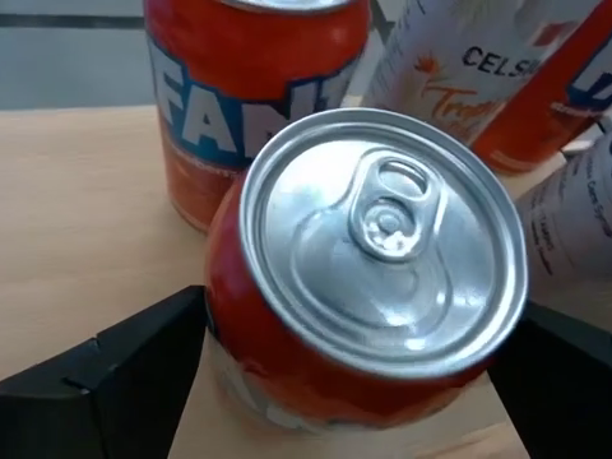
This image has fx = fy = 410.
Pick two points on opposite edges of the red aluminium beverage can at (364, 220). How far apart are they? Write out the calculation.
Actual span ≈ 6.1 cm
Endpoints: (362, 108), (370, 428)
Span in the image = √((370 - 362)² + (428 - 108)²) = 320 px
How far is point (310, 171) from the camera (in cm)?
7.7
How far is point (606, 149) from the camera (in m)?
0.10
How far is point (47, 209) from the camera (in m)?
0.19
